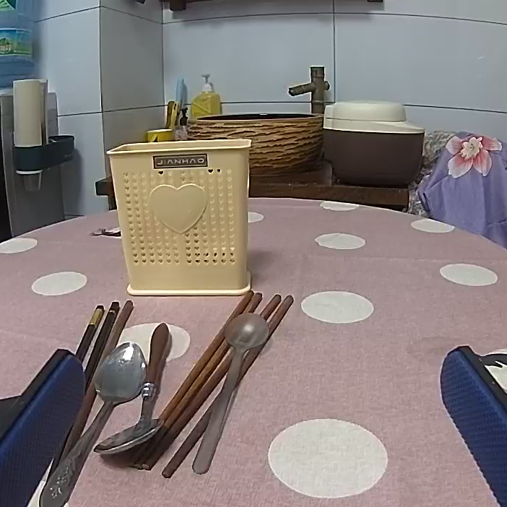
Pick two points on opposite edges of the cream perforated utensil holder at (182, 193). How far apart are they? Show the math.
True span ≈ 13.0 cm
Opposite edges: (119, 218), (247, 216)
Span in the image = √((247 - 119)² + (218 - 216)²) = 128 px
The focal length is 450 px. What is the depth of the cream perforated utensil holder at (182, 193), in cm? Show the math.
Distance = focal length · true span / span in the image = 450 · 13.0 / 128 = 45.7 cm
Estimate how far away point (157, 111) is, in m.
1.46
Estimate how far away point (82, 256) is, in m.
0.58
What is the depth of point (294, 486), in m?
0.21
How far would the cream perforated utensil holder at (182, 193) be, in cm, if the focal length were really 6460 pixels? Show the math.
Distance = focal length · true span / span in the image = 6460 · 13.0 / 128 = 656.1 cm
